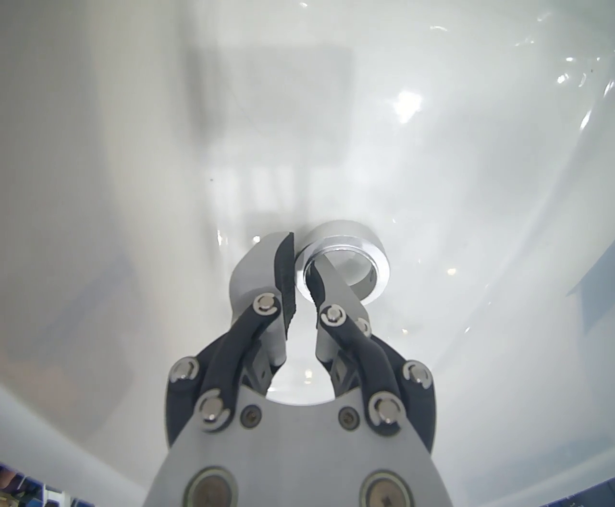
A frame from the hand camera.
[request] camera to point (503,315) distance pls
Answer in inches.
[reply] 6.2 in
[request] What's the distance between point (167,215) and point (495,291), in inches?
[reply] 8.1 in
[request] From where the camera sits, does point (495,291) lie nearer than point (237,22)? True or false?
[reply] false
